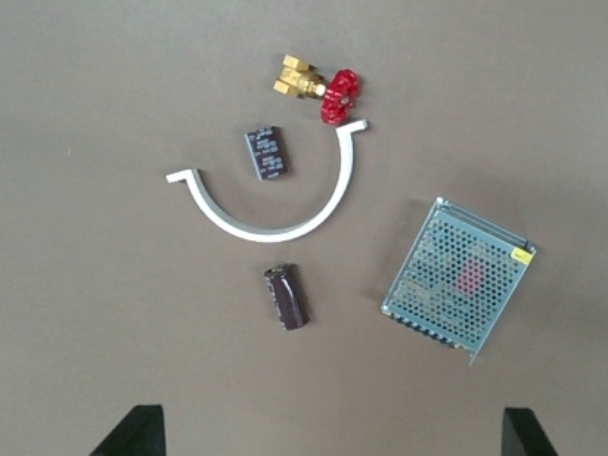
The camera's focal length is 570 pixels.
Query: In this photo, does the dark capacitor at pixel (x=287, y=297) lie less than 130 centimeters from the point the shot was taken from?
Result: Yes.
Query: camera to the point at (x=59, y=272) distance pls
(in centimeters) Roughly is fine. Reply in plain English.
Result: The camera sees the point at (x=59, y=272) at a depth of 64 centimeters.
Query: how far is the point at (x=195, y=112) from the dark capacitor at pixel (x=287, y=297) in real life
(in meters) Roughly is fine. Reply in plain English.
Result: Going straight from the dark capacitor at pixel (x=287, y=297) to the point at (x=195, y=112) covers 0.20 meters.
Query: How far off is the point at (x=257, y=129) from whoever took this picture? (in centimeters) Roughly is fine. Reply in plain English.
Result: The camera is separated from the point at (x=257, y=129) by 57 centimeters.
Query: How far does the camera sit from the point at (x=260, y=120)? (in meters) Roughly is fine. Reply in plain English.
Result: From the lens, the point at (x=260, y=120) is about 0.56 meters away.
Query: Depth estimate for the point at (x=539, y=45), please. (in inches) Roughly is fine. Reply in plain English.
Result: Along the camera's viewing axis, the point at (x=539, y=45) is 20 inches out.
